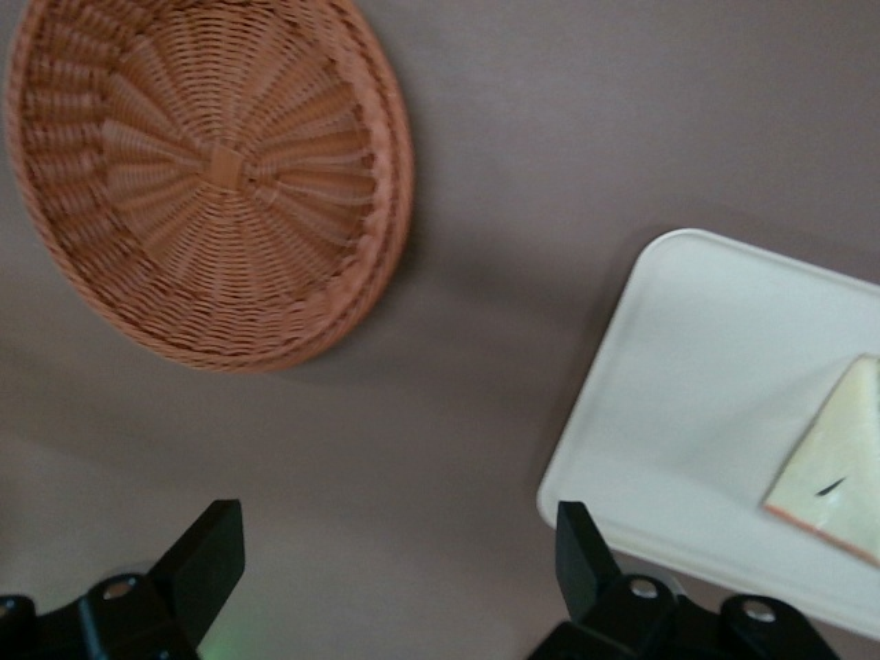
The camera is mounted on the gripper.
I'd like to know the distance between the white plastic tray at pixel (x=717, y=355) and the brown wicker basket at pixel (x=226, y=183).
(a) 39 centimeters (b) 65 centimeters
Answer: a
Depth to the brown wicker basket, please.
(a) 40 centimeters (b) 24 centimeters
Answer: a
